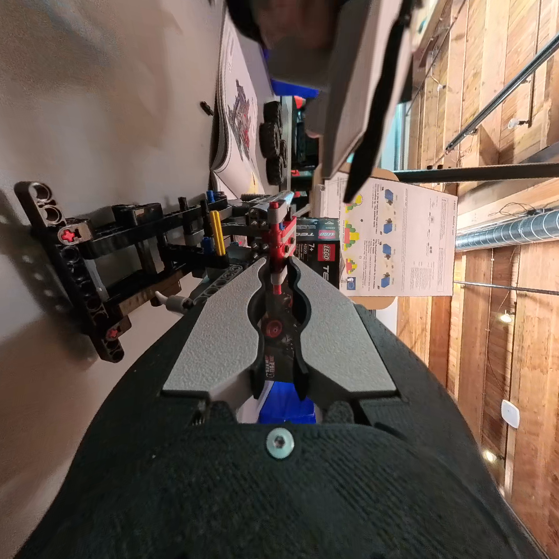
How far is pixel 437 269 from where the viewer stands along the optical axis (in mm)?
645

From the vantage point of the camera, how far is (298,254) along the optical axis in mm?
419

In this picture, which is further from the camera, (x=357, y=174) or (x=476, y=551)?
(x=357, y=174)

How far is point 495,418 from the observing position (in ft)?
12.03

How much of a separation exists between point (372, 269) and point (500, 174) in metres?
0.69

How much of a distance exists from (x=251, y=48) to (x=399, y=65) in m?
0.33

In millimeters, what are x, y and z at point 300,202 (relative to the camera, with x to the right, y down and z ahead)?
(96, -356, 1079)

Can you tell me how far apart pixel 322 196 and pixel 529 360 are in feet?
12.48

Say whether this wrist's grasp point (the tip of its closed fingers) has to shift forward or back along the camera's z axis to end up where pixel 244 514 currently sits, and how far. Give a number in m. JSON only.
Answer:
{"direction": "back", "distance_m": 0.112}

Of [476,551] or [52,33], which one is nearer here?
[476,551]

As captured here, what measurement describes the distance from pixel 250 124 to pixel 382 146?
0.908 ft

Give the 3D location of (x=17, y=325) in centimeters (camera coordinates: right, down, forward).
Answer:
(-10.4, 1.8, 9.3)

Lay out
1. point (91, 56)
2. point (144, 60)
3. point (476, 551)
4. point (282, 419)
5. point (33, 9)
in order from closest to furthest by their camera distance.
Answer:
1. point (476, 551)
2. point (33, 9)
3. point (91, 56)
4. point (144, 60)
5. point (282, 419)

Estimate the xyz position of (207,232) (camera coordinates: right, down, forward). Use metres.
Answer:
(-0.048, -0.031, 0.156)

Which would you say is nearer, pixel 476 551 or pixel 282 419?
pixel 476 551

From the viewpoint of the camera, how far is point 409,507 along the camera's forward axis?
41mm

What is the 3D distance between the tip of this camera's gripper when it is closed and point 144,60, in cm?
15.5

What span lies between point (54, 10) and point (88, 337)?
0.15 m

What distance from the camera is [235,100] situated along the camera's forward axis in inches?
11.55

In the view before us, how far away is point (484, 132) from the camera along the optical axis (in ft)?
12.65

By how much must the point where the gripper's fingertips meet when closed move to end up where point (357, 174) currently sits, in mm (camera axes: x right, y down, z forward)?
(51, -54, 0)

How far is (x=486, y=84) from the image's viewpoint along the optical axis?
385.8 centimetres

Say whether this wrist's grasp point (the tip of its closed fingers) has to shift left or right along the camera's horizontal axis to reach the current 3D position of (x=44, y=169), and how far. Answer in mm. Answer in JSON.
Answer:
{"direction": "left", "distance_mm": 101}

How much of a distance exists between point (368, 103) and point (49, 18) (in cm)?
14.3

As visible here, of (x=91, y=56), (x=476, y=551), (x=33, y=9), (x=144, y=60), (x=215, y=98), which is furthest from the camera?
(x=215, y=98)

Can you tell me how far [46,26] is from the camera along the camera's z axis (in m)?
0.10

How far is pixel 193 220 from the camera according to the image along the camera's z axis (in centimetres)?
15.3
